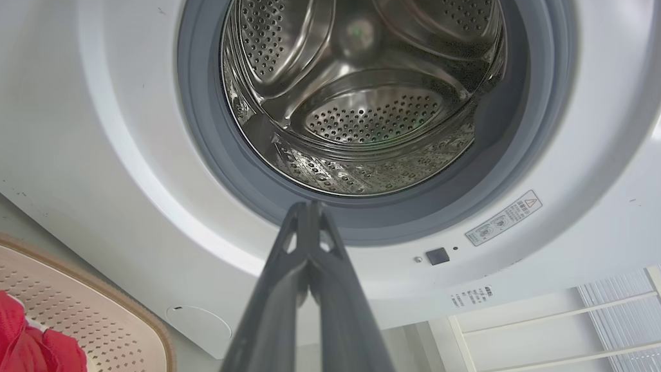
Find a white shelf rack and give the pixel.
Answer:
(580, 355)

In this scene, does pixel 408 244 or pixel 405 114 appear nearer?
pixel 408 244

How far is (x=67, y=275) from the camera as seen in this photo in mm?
323

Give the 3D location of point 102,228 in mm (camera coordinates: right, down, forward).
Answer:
(-299, 55, 396)

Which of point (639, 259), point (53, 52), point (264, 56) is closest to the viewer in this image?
point (53, 52)

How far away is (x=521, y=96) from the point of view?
0.287 m

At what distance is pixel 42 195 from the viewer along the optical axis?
0.376 metres

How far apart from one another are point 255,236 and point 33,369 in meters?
0.258

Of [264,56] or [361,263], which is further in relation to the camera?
[264,56]

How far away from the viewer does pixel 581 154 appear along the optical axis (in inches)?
11.68

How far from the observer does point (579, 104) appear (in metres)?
0.274

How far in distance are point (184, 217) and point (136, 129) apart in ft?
0.384

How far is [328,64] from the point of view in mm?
646

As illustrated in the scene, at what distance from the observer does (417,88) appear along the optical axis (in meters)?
0.667

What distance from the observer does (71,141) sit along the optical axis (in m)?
0.322

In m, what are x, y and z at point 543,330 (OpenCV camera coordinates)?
(1.421, 0.967, 2.119)

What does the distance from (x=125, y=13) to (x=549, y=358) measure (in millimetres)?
2822

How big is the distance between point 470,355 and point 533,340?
43.0 cm
